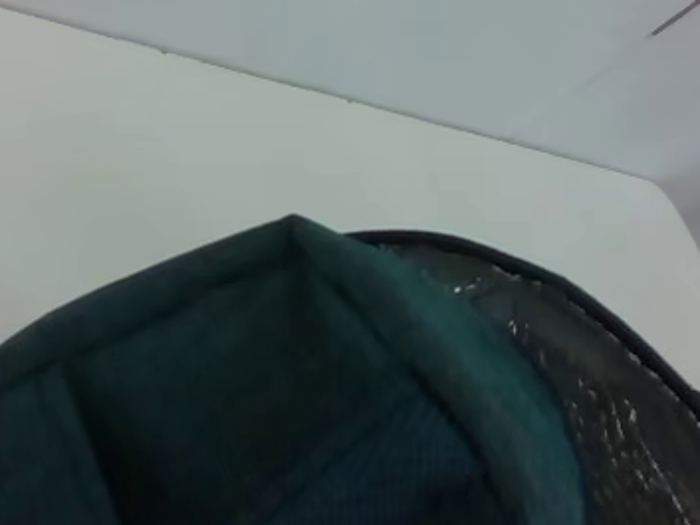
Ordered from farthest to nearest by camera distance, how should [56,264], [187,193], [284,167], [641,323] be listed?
[641,323]
[284,167]
[187,193]
[56,264]

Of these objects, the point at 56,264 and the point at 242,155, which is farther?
the point at 242,155

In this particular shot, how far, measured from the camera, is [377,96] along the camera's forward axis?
636 millimetres

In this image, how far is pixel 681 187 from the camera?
3.087 ft

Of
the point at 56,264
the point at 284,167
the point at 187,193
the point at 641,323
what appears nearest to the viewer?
the point at 56,264

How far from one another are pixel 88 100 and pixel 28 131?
4.2 cm

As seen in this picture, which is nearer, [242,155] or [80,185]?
[80,185]

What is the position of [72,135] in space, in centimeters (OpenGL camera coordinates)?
(-10.5, 4.8, -45.2)

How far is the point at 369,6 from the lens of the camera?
0.554 meters

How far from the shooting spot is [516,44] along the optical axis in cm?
64.0

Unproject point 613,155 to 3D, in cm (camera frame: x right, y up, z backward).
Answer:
(17.4, 7.1, -83.3)

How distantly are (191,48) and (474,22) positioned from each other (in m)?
0.150

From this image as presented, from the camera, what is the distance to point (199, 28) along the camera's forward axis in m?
0.519

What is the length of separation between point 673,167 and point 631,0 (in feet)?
0.898

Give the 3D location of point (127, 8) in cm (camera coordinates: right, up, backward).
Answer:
(-9.0, 10.3, -48.8)

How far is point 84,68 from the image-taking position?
0.479 meters

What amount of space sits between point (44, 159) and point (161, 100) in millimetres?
88

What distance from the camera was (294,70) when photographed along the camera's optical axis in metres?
0.579

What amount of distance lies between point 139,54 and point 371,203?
0.471ft

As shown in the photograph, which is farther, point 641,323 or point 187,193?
point 641,323

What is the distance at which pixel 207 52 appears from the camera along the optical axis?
0.539m

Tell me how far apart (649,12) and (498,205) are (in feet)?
0.423

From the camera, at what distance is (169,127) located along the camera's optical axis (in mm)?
502
